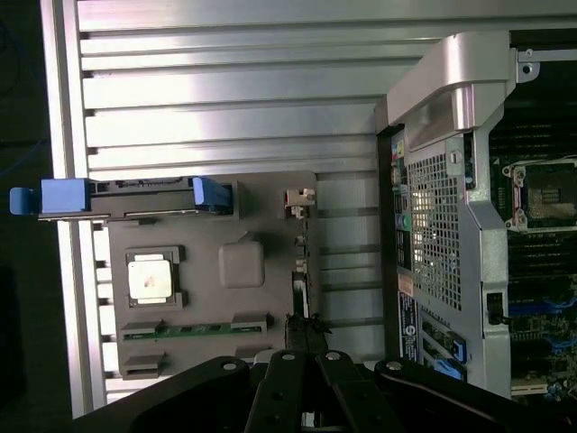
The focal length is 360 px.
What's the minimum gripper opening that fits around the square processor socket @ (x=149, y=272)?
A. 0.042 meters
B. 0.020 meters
A
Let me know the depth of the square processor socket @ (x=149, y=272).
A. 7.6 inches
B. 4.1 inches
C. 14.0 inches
C
